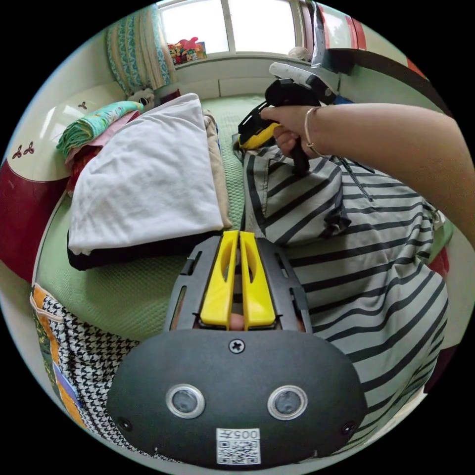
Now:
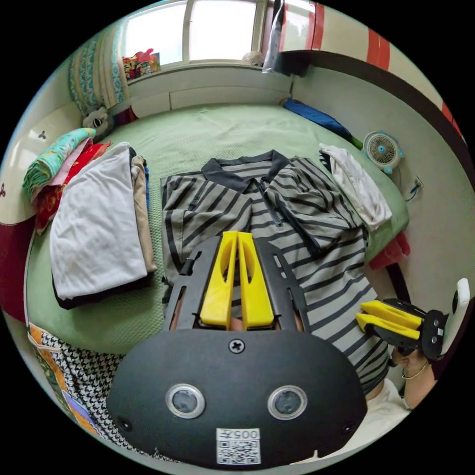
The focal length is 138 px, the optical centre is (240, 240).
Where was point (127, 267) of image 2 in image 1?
[192, 211]
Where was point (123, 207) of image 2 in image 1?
[195, 143]
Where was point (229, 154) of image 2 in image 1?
hidden
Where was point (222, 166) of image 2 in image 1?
hidden
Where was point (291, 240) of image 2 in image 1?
[383, 218]
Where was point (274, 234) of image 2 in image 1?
[368, 209]
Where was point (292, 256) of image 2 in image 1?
[387, 235]
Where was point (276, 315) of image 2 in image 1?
on the gripper
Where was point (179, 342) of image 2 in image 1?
on the gripper
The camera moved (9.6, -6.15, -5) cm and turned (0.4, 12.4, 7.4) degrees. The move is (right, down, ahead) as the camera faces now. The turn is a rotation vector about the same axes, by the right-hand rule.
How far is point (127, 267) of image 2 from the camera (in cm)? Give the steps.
Same point in image 1: (192, 211)
Lens distortion: too large to triangulate
Depth by eye ~ 17.0 cm
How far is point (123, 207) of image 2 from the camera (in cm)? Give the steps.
Same point in image 1: (195, 143)
Lens distortion: too large to triangulate
Depth by eye ~ 18.8 cm
